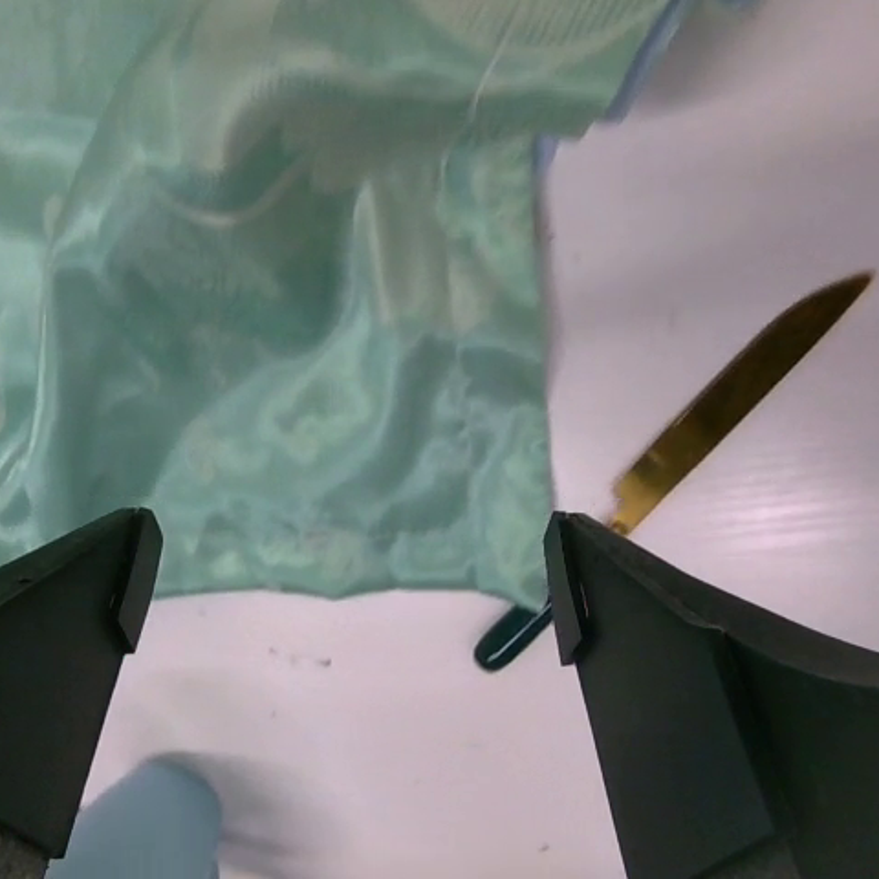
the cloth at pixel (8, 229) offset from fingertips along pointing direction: 6.9 inches
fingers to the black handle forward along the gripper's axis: 1.8 inches
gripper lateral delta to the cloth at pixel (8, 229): Left by 5.9 inches
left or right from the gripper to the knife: Right
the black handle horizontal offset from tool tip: Right by 2.5 inches
